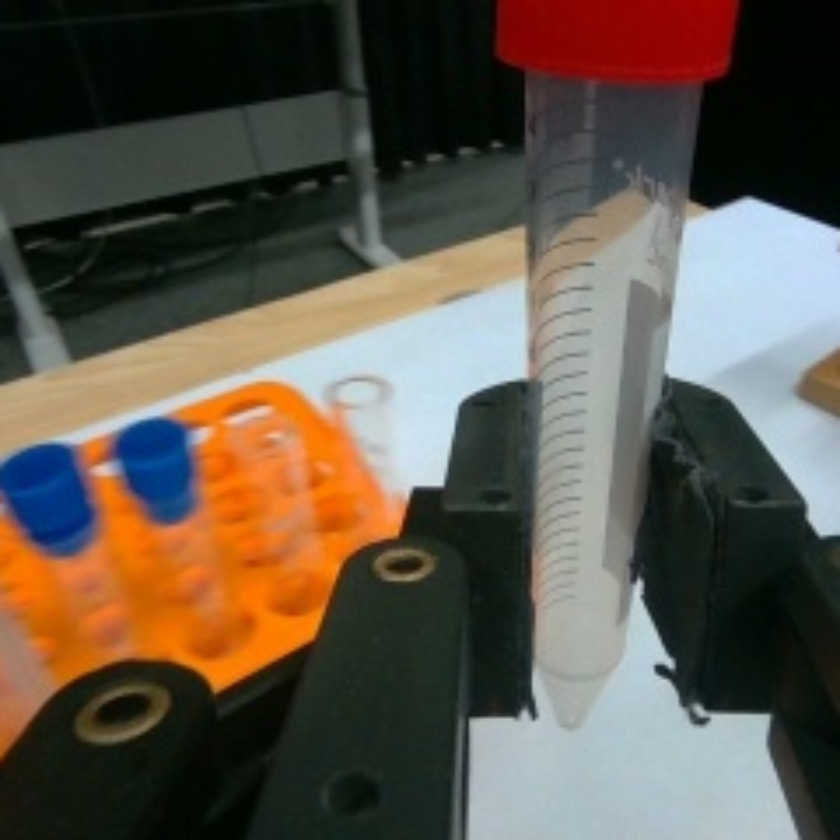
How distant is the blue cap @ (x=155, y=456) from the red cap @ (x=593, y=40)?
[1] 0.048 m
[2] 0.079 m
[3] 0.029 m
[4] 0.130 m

4

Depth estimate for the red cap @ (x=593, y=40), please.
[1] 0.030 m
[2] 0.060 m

2

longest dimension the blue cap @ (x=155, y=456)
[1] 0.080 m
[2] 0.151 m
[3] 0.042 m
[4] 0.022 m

4

